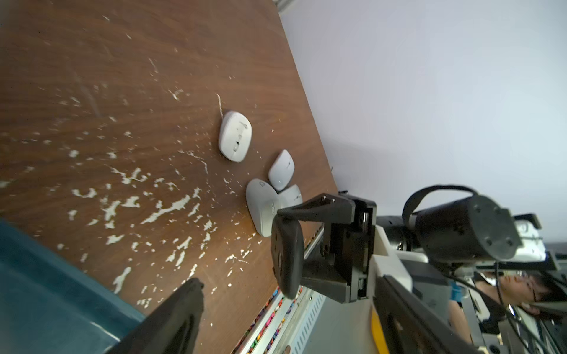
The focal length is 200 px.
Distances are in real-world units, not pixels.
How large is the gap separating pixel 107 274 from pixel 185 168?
0.475ft

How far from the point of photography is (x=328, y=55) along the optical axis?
684 millimetres

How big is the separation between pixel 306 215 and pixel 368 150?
1.986ft

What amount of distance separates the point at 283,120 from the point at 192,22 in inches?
10.98

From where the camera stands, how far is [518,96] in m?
0.53

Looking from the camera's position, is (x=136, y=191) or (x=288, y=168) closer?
(x=136, y=191)

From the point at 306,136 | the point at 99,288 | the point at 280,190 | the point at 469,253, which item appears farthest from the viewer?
the point at 306,136

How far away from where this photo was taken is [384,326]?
87 millimetres

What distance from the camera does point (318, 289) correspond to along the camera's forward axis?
0.20m

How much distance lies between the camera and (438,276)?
0.12 m

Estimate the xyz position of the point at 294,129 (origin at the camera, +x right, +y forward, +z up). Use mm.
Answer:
(28, 599, 129)

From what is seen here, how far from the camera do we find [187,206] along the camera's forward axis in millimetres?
289

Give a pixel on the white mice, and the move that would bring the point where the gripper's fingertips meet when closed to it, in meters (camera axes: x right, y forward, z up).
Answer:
(235, 136), offset (-0.091, 0.267, 0.116)

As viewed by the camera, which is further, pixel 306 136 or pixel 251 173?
pixel 306 136

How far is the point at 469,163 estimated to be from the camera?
61.2 cm

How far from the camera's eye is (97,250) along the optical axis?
0.20 metres

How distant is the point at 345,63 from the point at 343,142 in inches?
9.81

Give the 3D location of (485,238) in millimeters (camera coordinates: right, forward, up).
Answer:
(175, 173, -52)
